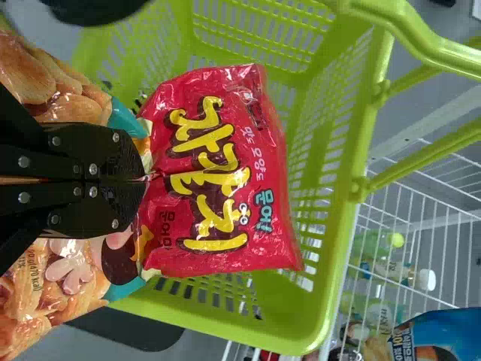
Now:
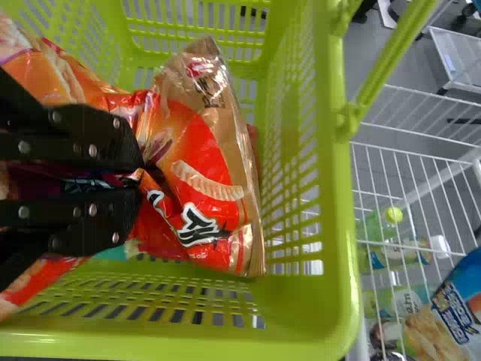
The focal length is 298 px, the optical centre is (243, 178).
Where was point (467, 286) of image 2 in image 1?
[422, 335]
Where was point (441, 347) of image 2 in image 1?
out of view
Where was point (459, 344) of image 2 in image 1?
out of view
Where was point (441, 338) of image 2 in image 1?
out of view
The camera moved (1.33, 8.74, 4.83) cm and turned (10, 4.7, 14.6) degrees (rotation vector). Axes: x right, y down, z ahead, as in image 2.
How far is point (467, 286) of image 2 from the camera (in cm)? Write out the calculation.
In image 1: (422, 335)
Lens distortion: small
With the camera's turn undone = (422, 335) rotated by (-10, -4.7, -14.6) degrees = (447, 345)
Shift in y = 345 − 286 = 59 px
Pixels from centre = 345 − 178 = 167 px
Depth = (focal length × move down − pixels from centre × move ahead) / shift = (298 × 8.74 − 167 × 4.83) / 59 = (2604.52 − 806.61) / 59 = 1797.91 / 59 = 30.5 cm
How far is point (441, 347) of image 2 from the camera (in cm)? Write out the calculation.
In image 1: out of view, so can't triangulate
Estimated depth ≈ 30.8 cm
